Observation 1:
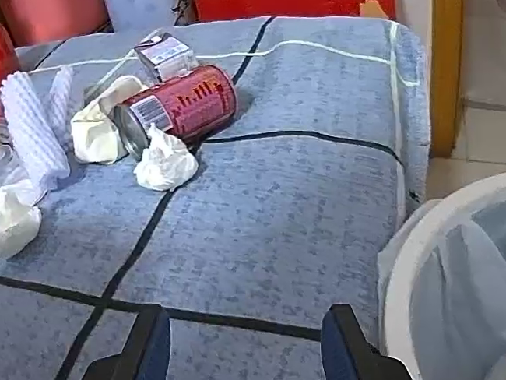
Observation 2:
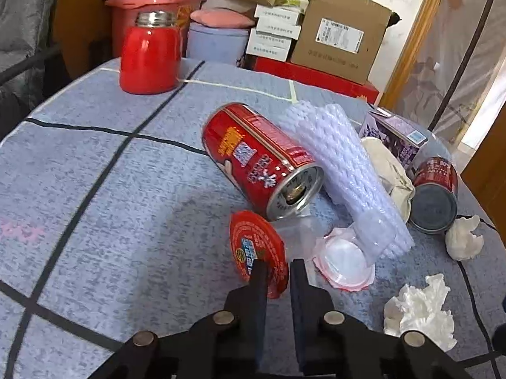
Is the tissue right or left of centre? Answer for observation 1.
Left
